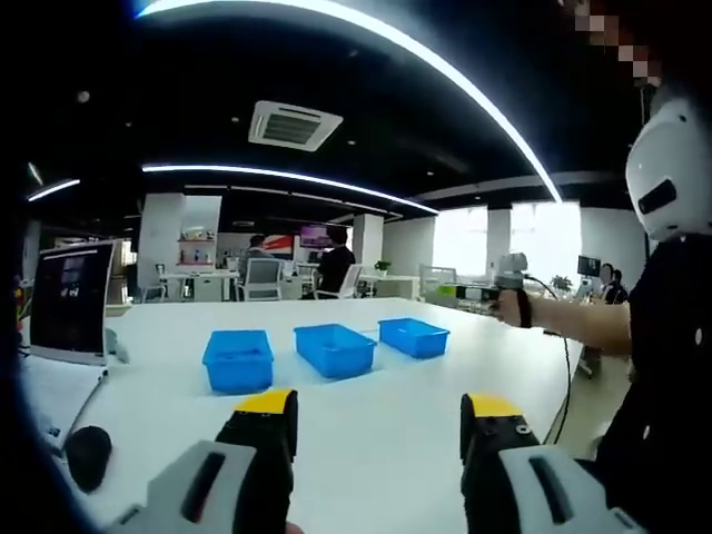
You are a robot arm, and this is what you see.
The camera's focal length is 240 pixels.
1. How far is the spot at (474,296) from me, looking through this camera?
44.7cm
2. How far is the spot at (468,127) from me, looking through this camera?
201.7cm
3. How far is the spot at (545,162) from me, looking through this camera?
219.6cm
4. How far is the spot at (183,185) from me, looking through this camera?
289.7cm
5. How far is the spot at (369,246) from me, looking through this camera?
487.9cm
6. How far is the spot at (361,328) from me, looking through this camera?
76.1cm
